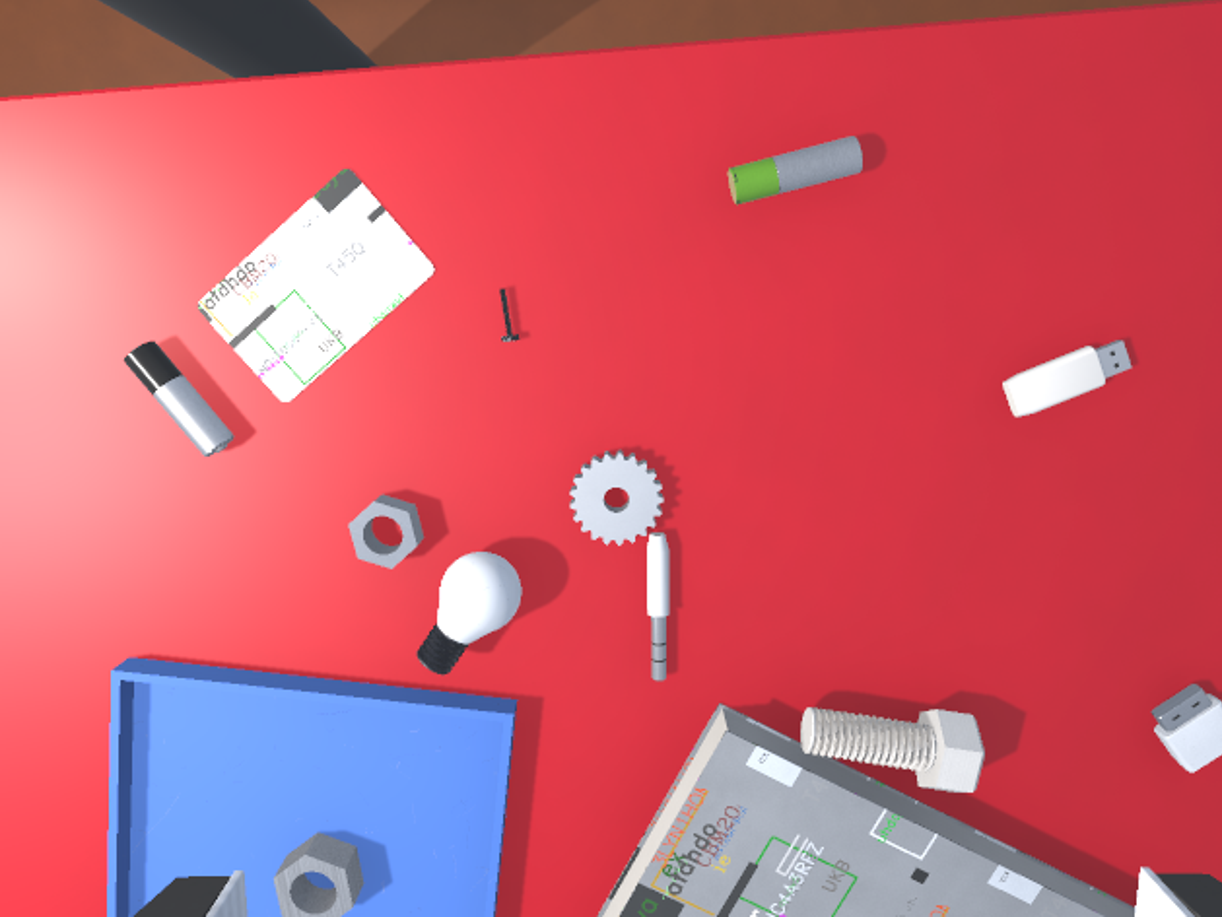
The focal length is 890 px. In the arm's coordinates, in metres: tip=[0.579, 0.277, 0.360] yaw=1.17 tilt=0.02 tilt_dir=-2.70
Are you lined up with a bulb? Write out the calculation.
Bulb: pixel (471, 607)
Going straight down, the gripper lands at: (641, 468)
Offset right in the image ~ -0.068 m
Offset up in the image ~ -0.052 m
Image right, in the arm's axes = (cos(yaw), sin(yaw)) = (cos(1.17), sin(1.17)) = (0.390, 0.921)
Image up, in the arm's axes = (-sin(yaw), cos(yaw)) = (-0.921, 0.390)
Move = offset right * image right + offset up * image up = -0.068 * (0.390, 0.921) + (-0.052) * (-0.921, 0.390) = (0.021, -0.083) m
Target = tip + move = (0.579, 0.277) + (0.021, -0.083) = (0.600, 0.194) m
Length of the move = sqrt(0.021**2 + (-0.083)**2) = 0.086 m
Lined up (within 0.02 m)? 0.086 >= 0.02, so no
